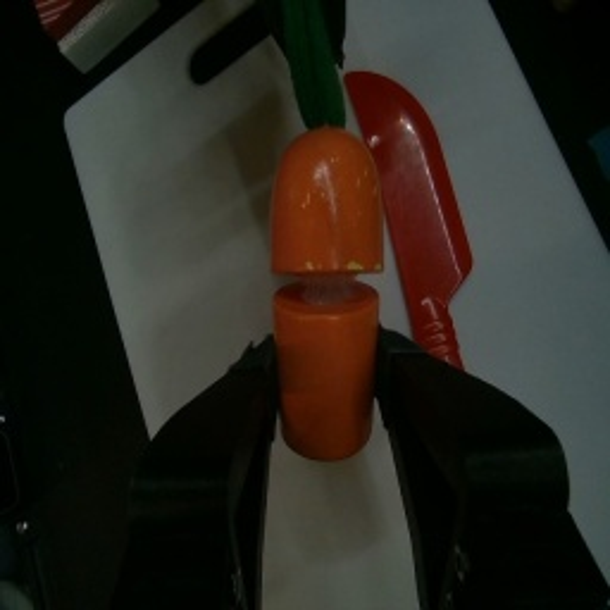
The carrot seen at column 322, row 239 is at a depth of 4.3 in.
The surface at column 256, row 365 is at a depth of 4.5 in.
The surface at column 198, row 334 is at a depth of 9.2 in.
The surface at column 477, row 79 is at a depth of 8.6 in.
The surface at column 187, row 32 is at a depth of 10.3 in.
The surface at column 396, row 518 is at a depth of 7.9 in.
